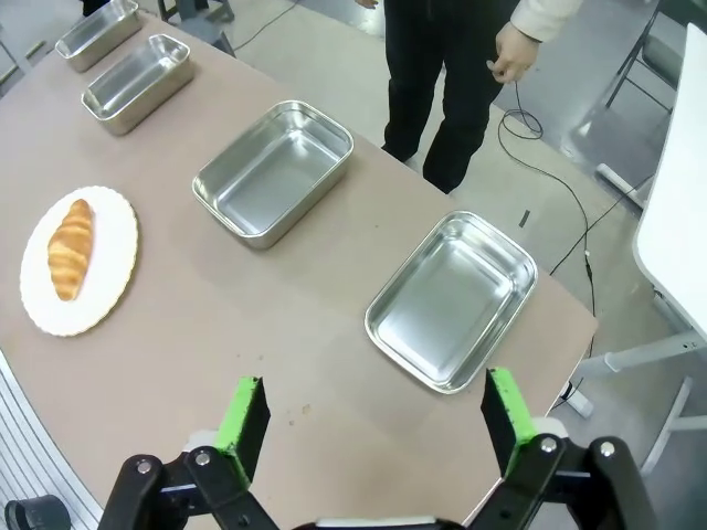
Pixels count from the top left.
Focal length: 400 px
**Question:** the depth at the surface at 615,306? In centimeters, please.
**Answer:** 137.8 centimetres from the camera.

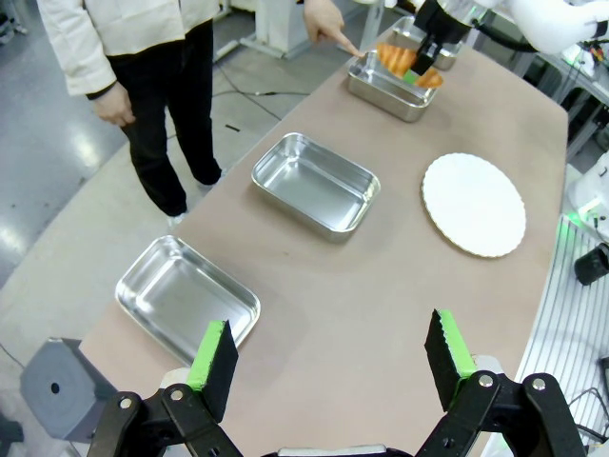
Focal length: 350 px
**Question:** the depth at the surface at 424,245? In centimeters, please.
**Answer:** 55.2 centimetres from the camera.

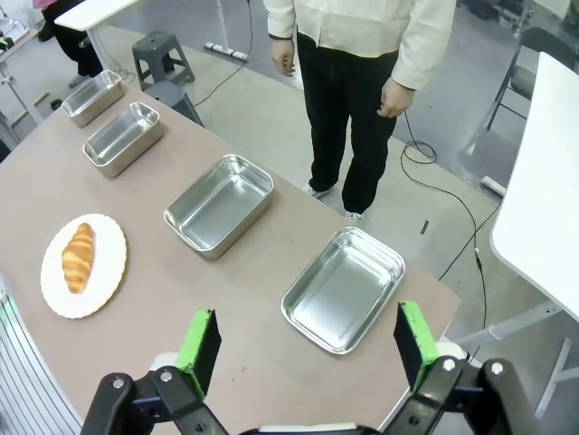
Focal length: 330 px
**Question:** the depth at the surface at 352,198? In centimeters, please.
**Answer:** 147.9 centimetres from the camera.

